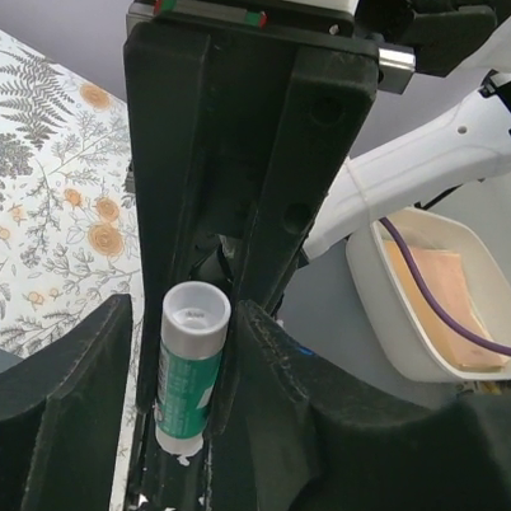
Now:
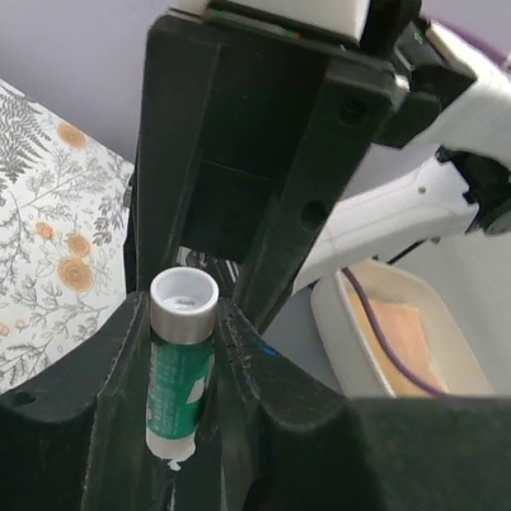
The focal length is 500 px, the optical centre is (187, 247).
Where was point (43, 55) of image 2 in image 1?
[61, 13]
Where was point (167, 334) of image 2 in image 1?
moved
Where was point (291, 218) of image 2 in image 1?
moved
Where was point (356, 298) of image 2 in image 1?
[395, 246]
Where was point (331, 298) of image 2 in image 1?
[366, 249]
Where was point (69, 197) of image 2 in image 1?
[95, 161]
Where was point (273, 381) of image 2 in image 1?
on the gripper
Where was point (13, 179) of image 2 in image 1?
[38, 146]
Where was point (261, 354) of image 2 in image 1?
on the gripper
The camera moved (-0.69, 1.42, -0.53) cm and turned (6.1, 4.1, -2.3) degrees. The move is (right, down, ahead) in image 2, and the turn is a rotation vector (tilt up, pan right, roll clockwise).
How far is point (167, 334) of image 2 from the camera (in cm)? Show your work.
Match in image 1: it moved, so can't triangulate
Depth by eye ~ 13.5 cm
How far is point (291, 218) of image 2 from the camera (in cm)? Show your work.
Match in image 1: it moved, so can't triangulate
Depth by eye ~ 15.5 cm
